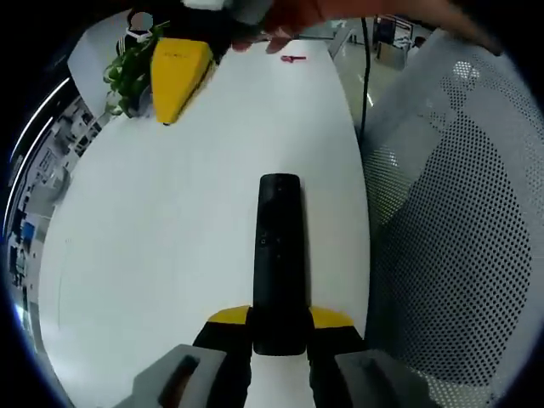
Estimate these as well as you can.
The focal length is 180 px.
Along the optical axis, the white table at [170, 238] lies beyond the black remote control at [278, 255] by 4.5 cm.
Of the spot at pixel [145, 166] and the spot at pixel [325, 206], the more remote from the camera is the spot at pixel [145, 166].
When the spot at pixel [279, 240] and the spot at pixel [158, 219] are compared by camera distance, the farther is the spot at pixel [158, 219].
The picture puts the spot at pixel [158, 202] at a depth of 19.0 cm.
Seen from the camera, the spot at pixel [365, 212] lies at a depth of 15.8 cm.
